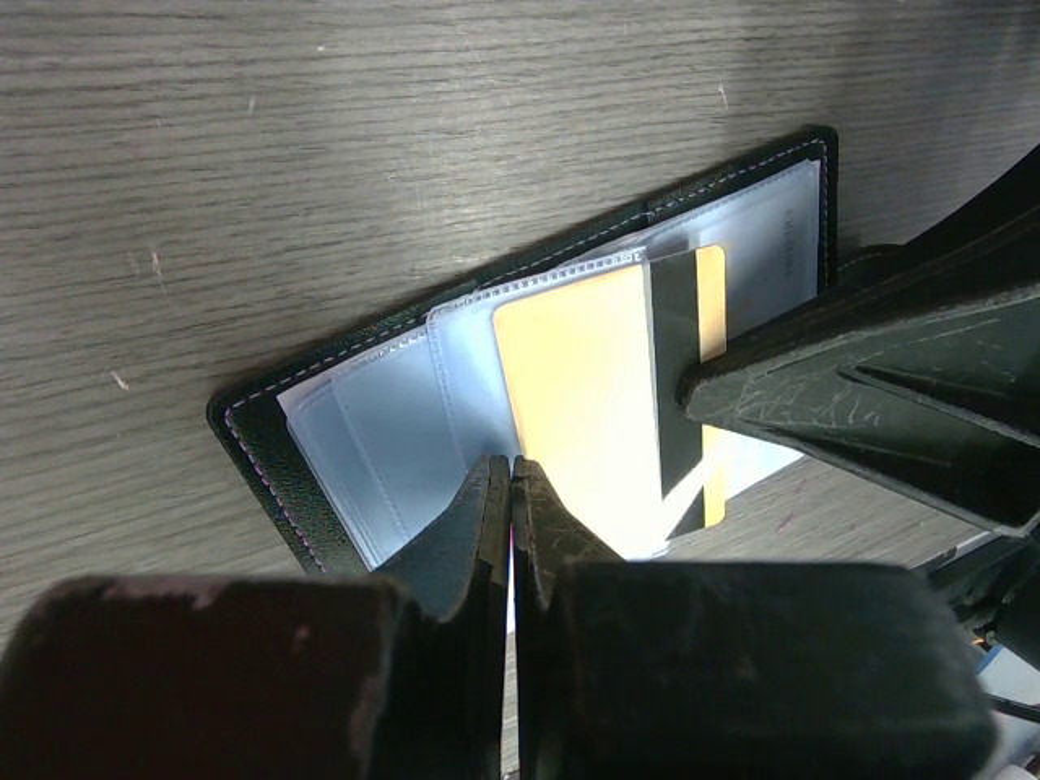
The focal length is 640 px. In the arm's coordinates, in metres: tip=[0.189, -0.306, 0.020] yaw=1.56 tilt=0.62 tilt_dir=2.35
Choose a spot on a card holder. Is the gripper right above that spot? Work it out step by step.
Card holder: pixel (247, 415)
Where the gripper would land: (491, 453)
Gap right in the picture ≈ -0.052 m
Gap up in the picture ≈ 0.024 m
Picture right, in the arm's axes = (cos(yaw), sin(yaw)) = (cos(1.56), sin(1.56)) = (0.011, 1.000)
Picture up, in the arm's axes = (-sin(yaw), cos(yaw)) = (-1.000, 0.011)
Move = gap right · picture right + gap up · picture up = -0.052 · (0.011, 1.000) + 0.024 · (-1.000, 0.011) = (-0.025, -0.052) m
Goal = tip + move = (0.189, -0.306) + (-0.025, -0.052) = (0.164, -0.358) m
Distance to move = √((-0.025)² + (-0.052)²) = 0.058 m
Lined up (within 0.02 m)? 0.058 ≥ 0.02, so no
